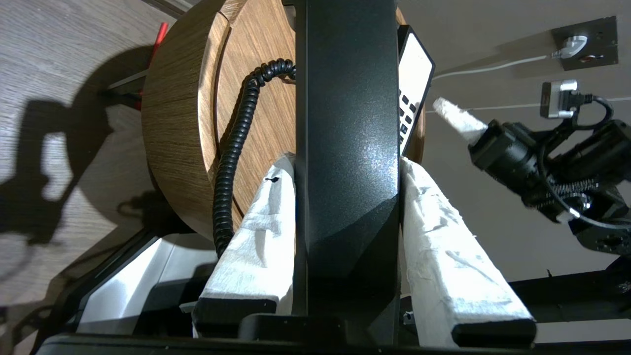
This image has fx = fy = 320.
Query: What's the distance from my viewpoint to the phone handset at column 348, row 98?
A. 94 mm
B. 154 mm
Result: A.
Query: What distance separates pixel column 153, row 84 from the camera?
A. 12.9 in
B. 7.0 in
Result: A.
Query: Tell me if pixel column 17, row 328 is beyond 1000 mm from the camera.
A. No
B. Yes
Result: A.
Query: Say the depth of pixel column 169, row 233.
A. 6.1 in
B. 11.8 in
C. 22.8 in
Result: C.
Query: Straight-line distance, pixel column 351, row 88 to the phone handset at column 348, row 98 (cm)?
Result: 0.3 cm
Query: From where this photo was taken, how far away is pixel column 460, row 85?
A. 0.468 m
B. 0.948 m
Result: B.
